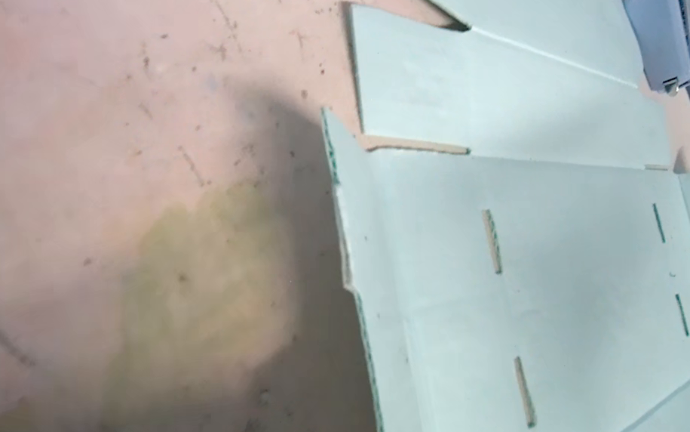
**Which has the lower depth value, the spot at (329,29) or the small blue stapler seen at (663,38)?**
the spot at (329,29)

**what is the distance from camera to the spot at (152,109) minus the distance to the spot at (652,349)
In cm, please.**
-10.7 cm

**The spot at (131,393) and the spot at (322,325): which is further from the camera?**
the spot at (322,325)

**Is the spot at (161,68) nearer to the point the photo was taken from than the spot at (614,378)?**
yep

